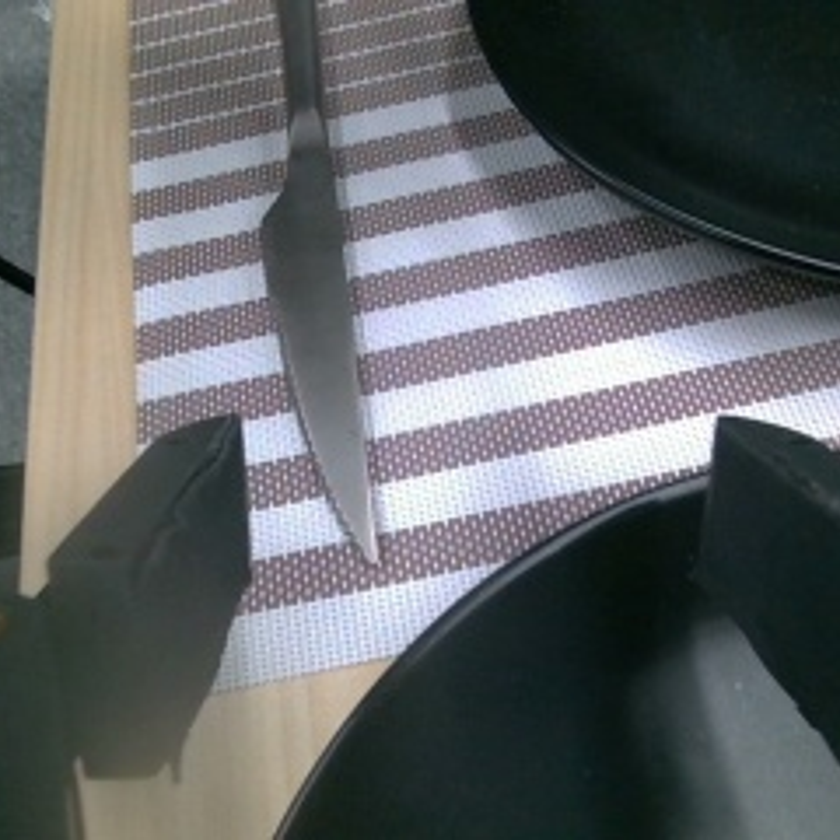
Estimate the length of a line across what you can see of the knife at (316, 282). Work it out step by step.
Real size ≈ 2.0 cm
Opposite edges: (269, 287), (345, 279)
Apparent size = √((345 − 269)² + (287 − 279)²) = 76 px
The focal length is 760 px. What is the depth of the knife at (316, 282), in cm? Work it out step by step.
Distance from the camera = focal length × real size ÷ apparent size = 760 × 2.0 ÷ 76 = 20.0 cm
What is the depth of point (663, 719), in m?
0.127
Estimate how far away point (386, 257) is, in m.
0.195
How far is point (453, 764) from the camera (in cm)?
12.0
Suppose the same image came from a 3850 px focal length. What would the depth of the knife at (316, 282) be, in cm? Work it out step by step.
Distance from the camera = focal length × real size ÷ apparent size = 3850 × 2.0 ÷ 76 = 101.3 cm
